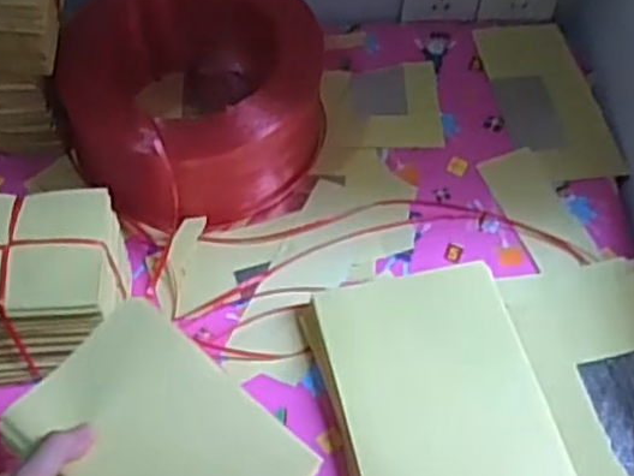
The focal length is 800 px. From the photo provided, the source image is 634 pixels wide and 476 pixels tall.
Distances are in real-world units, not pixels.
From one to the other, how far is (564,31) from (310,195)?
0.376 metres

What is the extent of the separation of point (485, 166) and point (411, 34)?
0.651 ft

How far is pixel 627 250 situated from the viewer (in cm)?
80.4

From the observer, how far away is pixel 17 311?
61.0 centimetres

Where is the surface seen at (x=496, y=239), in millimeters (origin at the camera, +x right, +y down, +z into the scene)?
(172, 3, 816)

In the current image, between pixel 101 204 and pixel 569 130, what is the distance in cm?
49.8

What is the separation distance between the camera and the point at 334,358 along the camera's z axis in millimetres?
694

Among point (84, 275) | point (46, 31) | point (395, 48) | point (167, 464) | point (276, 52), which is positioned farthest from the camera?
point (395, 48)

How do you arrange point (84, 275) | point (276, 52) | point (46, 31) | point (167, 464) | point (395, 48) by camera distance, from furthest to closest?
point (395, 48)
point (276, 52)
point (46, 31)
point (84, 275)
point (167, 464)

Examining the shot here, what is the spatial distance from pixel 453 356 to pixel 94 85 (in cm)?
42.1

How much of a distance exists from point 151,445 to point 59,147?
461 mm

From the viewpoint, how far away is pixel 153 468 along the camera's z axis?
478 mm

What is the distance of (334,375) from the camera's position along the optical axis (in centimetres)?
69.2

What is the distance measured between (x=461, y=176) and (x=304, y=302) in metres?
0.224

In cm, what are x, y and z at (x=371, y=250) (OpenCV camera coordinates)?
(5.2, 1.3, 80.3)

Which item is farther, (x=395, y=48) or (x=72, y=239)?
(x=395, y=48)

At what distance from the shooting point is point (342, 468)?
2.225 feet

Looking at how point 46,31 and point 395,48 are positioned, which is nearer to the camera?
point 46,31

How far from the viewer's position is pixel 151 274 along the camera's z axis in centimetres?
76.5

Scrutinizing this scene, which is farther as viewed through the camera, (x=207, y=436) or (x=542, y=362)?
(x=542, y=362)

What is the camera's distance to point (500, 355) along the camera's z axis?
0.691 m

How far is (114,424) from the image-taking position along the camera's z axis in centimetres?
48.2

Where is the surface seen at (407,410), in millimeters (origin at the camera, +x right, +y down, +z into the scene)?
(72, 141, 664)
